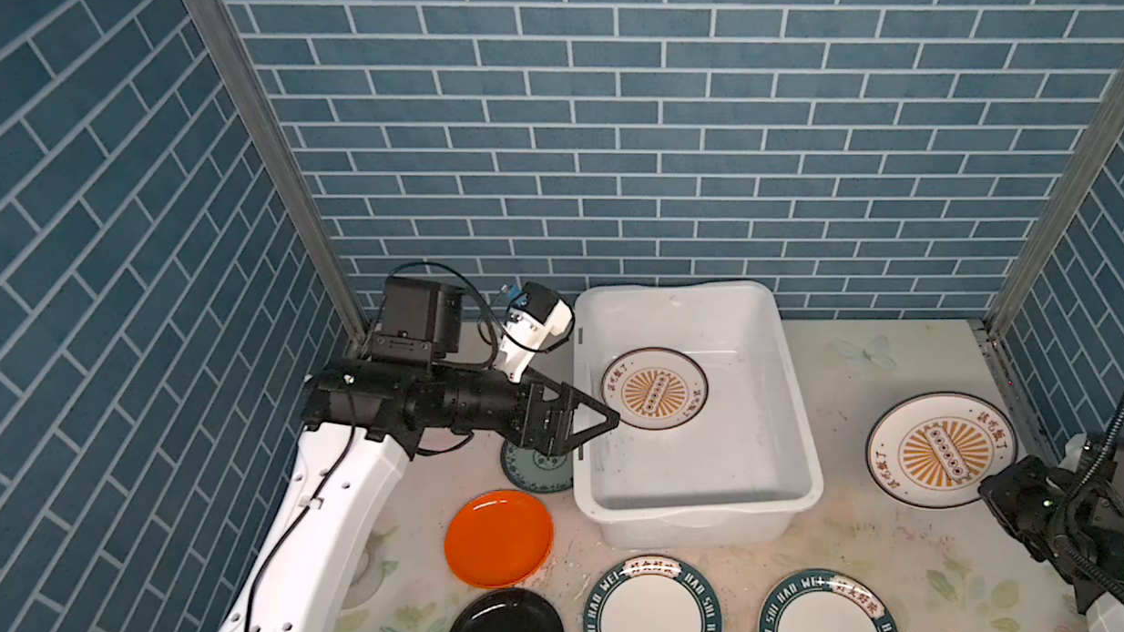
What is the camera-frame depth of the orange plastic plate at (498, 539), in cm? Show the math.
Physical size ≈ 15.7 cm
Opposite edges: (444, 539), (553, 539)
Apparent size = 553 - 444 = 109 px
Focal length ≈ 670 px
Depth = focal length · physical size / apparent size = 670 · 15.7 / 109 = 96.5 cm
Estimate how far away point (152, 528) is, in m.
0.753
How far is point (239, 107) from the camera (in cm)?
91.9
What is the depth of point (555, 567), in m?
0.936
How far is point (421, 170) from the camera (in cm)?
102.7
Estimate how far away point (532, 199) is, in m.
1.062
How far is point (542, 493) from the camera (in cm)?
100.2
